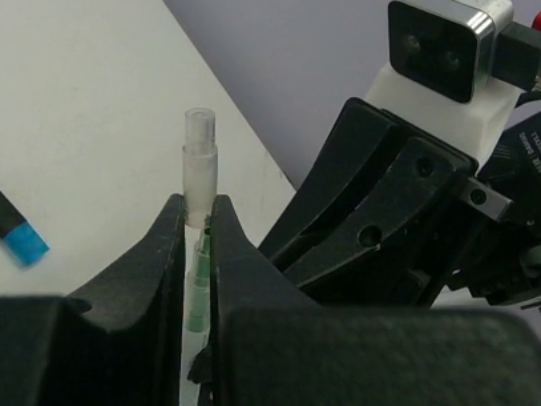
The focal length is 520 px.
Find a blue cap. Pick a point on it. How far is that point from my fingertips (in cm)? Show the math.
Where the fingertips would meet: pixel (196, 235), depth ≈ 14.8 cm
Blue cap: pixel (23, 241), depth ≈ 44.1 cm
Forward = object depth − fingertip depth = 44.1 − 14.8 = 29.3 cm
Right of the fingertips ≈ -16.4 cm
Down from the fingertips ≈ 5.4 cm
Distance = √(forward² + right² + down²) = √(29.3² + (-16.4)² + 5.4²) = 34.0 cm
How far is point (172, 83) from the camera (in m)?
0.708
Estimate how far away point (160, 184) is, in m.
0.598
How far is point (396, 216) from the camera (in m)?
0.194
